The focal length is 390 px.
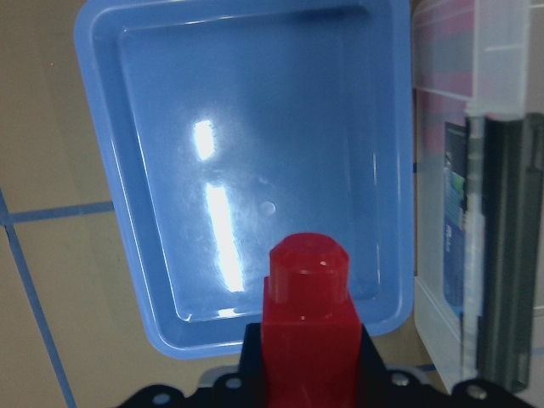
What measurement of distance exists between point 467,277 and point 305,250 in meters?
0.149

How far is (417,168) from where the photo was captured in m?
0.371

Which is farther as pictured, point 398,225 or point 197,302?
point 197,302

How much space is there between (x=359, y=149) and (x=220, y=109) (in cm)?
13.3

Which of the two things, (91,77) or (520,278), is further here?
(91,77)

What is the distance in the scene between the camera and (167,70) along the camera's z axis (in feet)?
1.104

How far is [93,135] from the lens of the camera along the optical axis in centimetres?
34.9

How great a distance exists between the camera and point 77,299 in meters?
0.400

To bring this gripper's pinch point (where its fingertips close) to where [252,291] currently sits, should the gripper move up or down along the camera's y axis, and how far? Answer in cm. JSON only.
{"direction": "down", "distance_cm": 3.2}

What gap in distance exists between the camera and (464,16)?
0.228 m

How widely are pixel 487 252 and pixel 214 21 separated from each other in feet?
0.878

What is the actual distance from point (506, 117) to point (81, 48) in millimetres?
293

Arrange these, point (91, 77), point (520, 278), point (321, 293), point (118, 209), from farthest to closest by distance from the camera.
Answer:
point (118, 209) → point (91, 77) → point (520, 278) → point (321, 293)

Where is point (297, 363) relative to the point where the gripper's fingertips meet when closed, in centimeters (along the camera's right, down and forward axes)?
(-0.5, -0.7, -3.5)

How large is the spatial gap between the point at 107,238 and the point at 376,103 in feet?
0.927

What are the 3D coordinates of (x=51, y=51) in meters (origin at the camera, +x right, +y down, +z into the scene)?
(-0.185, -0.128, 0.327)

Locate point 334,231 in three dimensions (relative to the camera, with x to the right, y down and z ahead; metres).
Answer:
(0.060, 0.026, 0.391)

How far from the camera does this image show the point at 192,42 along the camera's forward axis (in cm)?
33.1

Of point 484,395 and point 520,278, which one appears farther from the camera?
point 520,278

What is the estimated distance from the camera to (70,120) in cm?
34.4

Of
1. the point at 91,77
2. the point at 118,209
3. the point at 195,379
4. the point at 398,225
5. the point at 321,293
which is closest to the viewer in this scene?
the point at 321,293

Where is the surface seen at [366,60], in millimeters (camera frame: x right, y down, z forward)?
(81, -126, 343)

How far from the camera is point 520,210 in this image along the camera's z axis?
0.205m

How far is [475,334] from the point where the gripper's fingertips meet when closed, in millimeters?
137

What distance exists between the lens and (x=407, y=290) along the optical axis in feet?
1.258

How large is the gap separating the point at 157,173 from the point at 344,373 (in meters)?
0.285

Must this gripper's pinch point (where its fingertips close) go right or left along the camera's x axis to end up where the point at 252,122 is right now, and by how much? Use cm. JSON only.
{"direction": "left", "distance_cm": 3.2}
